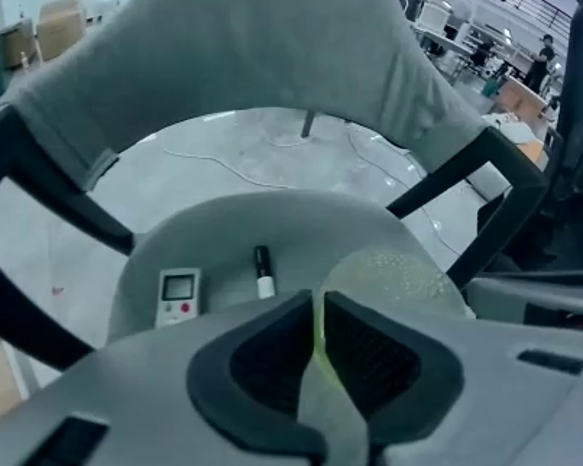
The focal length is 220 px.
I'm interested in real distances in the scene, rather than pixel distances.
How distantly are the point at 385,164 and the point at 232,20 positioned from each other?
112.4 centimetres

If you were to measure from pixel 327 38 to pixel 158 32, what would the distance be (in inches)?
8.37

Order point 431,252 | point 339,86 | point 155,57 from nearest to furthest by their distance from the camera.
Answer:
point 155,57, point 339,86, point 431,252

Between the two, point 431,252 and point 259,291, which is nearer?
point 259,291

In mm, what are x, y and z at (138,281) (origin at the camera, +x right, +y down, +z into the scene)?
(-170, 59, 226)

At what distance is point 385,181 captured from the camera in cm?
104.2

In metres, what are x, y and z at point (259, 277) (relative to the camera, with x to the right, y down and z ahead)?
(-0.035, 0.049, 0.243)

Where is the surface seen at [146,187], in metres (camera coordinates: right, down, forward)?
(-0.587, -0.162, 0.799)

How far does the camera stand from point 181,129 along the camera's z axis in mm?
1005

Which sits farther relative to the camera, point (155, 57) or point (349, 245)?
point (349, 245)

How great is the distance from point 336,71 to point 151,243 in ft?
1.12

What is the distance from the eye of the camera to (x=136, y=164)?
2.778 ft

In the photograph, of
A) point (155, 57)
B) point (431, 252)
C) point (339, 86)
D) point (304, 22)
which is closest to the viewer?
point (155, 57)

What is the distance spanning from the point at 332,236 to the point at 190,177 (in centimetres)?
77.7

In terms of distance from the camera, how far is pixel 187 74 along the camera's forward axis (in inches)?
8.04

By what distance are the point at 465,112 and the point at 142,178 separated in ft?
3.45

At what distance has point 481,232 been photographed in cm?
23.2

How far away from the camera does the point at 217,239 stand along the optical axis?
0.27 meters

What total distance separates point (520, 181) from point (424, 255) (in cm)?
17.2

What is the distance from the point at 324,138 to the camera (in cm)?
115.1

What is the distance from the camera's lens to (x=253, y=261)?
261mm

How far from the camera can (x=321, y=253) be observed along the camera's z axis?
27.9 centimetres
